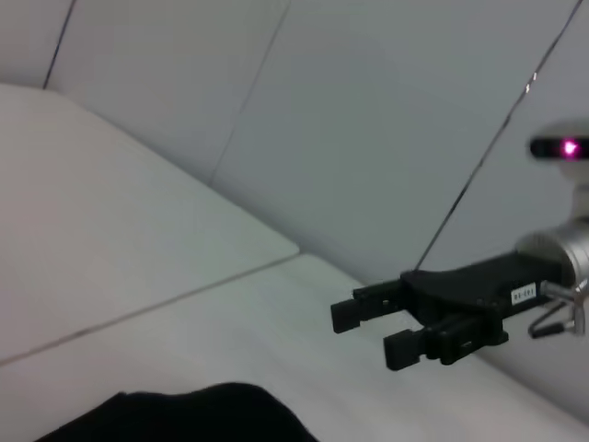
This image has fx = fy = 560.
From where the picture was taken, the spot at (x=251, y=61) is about 88.5 centimetres away.
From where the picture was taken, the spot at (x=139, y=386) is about 44.4 centimetres away.
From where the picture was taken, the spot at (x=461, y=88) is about 77.4 centimetres away.
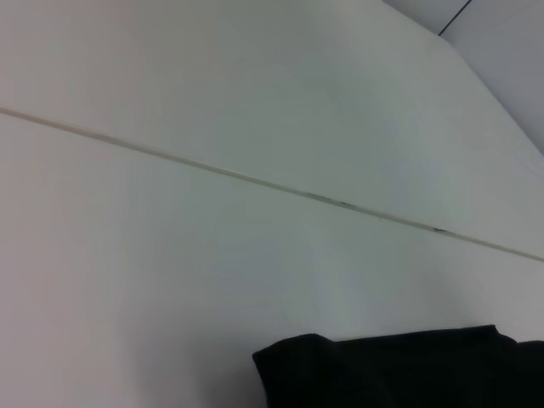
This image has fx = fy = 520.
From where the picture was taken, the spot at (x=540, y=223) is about 59.4 centimetres away.
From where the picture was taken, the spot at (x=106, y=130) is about 27.4 centimetres away.
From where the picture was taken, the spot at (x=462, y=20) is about 100.7 centimetres away.
